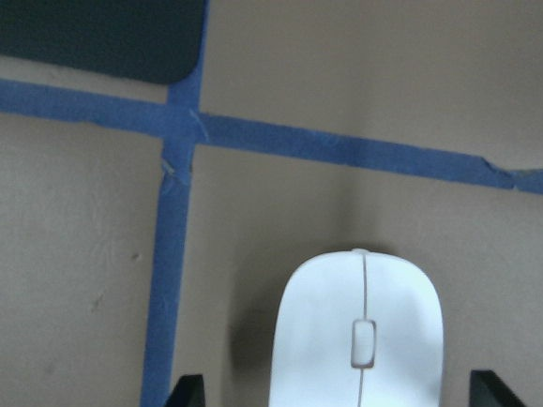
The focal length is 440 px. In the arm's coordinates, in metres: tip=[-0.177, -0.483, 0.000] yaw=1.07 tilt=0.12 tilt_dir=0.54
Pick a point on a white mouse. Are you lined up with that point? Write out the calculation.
White mouse: at (354, 356)
Going straight down, the gripper lands at: (334, 382)
Error right in the picture ≈ 0.004 m
Error up in the picture ≈ 0.018 m
Picture right, in the arm's axes = (cos(yaw), sin(yaw)) = (cos(1.07), sin(1.07)) = (0.480, 0.877)
Picture up, in the arm's axes = (-sin(yaw), cos(yaw)) = (-0.877, 0.480)
Move = error right * picture right + error up * picture up = 0.004 * (0.480, 0.877) + 0.018 * (-0.877, 0.480) = (-0.014, 0.012) m
Goal = tip + move = (-0.177, -0.483) + (-0.014, 0.012) = (-0.191, -0.471) m
Length of the move = sqrt((-0.014)^2 + 0.012^2) = 0.018 m
Lined up (within 0.02 m)? 0.018 < 0.02, so yes
